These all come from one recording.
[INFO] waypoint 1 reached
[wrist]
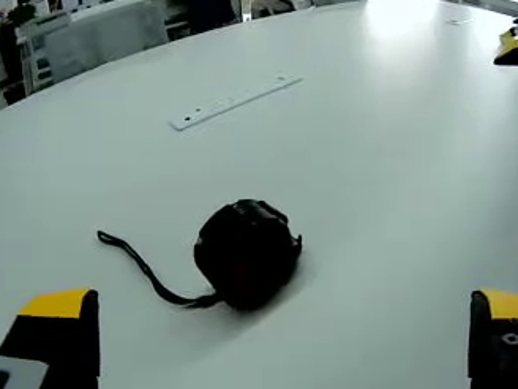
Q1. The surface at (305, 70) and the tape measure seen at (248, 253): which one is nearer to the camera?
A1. the tape measure seen at (248, 253)

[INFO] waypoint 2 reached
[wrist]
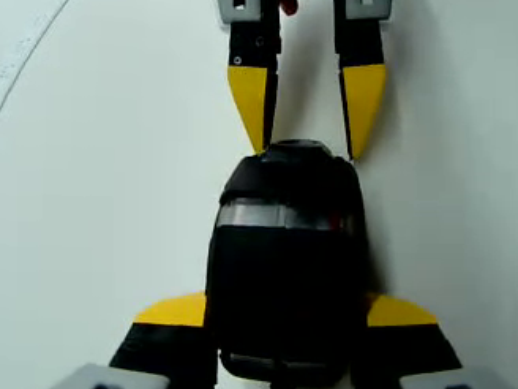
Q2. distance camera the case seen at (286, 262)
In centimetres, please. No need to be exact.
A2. 8cm

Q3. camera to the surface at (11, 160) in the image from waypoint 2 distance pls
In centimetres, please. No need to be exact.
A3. 23cm

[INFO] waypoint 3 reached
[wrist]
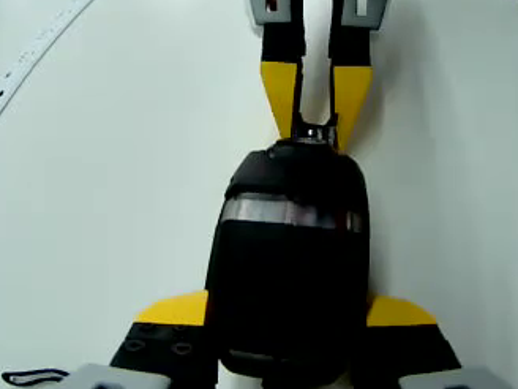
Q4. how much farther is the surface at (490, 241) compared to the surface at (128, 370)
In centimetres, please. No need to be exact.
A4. 9cm

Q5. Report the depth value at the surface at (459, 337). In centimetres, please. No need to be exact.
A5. 14cm

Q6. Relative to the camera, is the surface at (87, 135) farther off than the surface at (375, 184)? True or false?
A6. true

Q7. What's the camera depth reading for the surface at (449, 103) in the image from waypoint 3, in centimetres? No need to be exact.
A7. 20cm

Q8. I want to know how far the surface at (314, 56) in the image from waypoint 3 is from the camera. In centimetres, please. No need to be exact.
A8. 24cm

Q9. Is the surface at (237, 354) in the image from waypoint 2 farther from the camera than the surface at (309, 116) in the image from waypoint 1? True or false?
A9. false

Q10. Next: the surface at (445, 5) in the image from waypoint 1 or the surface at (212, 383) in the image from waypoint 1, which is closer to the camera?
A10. the surface at (212, 383) in the image from waypoint 1

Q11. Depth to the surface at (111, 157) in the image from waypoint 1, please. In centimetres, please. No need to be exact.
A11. 52cm

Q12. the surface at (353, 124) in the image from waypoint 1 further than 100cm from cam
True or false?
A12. false

